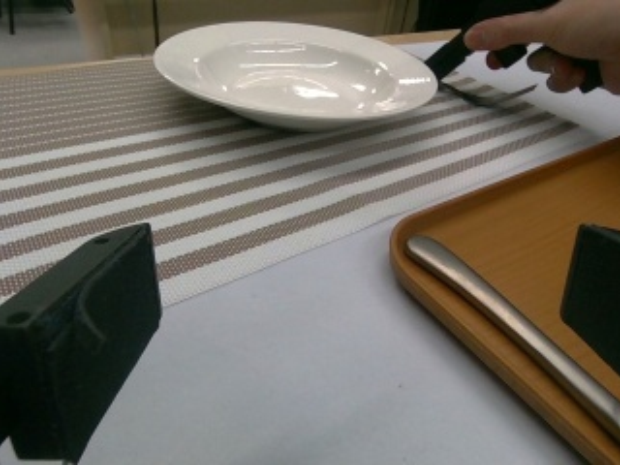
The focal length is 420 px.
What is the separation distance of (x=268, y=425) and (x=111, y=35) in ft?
4.991

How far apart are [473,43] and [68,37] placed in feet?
9.508

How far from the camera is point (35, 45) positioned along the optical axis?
239.6 cm

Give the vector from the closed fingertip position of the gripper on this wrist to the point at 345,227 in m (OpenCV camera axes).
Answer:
(0.008, -0.005, 0.114)

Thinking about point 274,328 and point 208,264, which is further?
point 208,264

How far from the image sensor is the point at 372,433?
141 millimetres

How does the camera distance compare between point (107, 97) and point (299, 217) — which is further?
point (107, 97)

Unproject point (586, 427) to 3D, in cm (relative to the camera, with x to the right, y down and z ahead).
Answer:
(9.5, 6.7, 14.2)

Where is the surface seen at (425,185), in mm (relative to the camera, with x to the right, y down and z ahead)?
(74, -30, 268)

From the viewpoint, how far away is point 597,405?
14.6 centimetres

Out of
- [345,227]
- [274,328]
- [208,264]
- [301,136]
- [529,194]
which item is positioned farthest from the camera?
[301,136]

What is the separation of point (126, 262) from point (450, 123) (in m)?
0.324

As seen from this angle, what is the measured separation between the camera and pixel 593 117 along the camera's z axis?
1.301 feet

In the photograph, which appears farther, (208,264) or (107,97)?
(107,97)

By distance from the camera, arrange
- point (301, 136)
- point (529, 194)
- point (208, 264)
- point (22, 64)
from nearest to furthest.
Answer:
point (208, 264)
point (529, 194)
point (301, 136)
point (22, 64)

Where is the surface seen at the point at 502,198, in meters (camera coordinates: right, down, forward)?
(0.118, -0.021, 0.255)

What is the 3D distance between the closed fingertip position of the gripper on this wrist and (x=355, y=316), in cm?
7.7

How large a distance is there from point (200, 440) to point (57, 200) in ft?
0.504

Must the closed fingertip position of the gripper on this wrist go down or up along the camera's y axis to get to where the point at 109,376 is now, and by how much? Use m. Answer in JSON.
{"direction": "down", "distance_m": 0.023}

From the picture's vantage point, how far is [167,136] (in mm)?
283

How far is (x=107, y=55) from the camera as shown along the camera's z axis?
56.19 inches

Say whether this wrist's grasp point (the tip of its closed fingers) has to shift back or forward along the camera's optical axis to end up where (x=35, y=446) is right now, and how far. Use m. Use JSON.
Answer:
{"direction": "back", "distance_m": 0.049}

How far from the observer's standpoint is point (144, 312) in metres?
0.084

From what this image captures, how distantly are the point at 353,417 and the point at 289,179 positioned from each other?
0.494ft

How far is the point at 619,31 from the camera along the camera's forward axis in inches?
11.21

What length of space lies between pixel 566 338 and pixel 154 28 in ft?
5.023

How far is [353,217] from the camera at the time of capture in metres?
0.234
